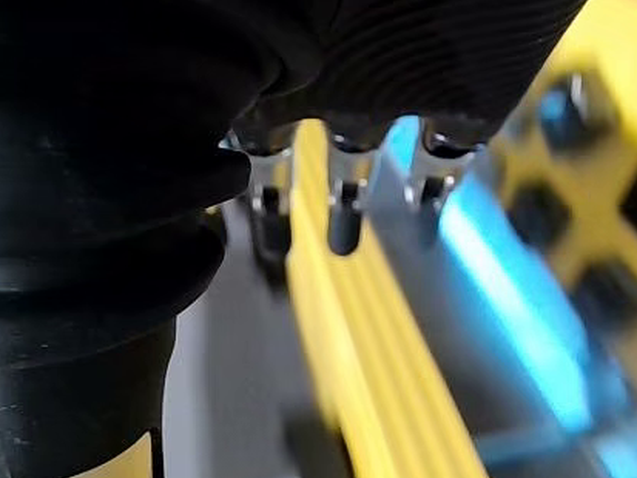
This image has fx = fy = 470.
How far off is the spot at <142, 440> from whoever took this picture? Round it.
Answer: 3 in
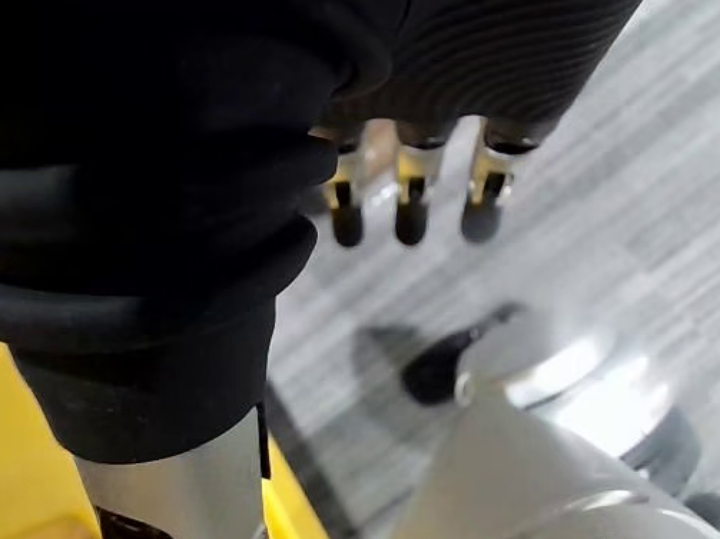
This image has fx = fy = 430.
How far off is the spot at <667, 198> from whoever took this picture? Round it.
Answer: 21 in
